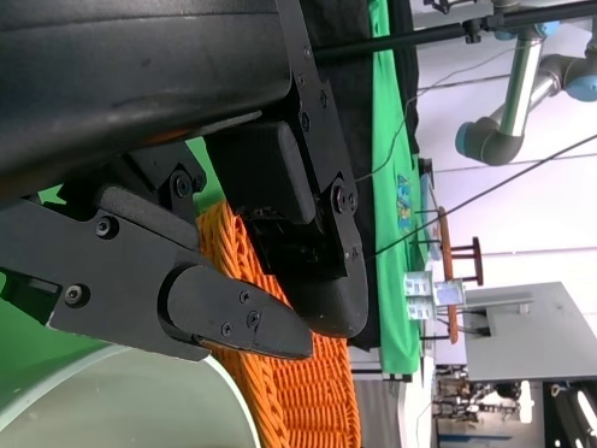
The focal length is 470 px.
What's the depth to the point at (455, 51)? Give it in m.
1.705

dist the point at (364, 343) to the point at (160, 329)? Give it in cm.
96.2

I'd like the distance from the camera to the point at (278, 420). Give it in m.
0.261

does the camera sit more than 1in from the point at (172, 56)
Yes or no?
Yes.

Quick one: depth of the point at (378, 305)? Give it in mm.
974

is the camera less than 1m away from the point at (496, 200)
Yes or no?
No.

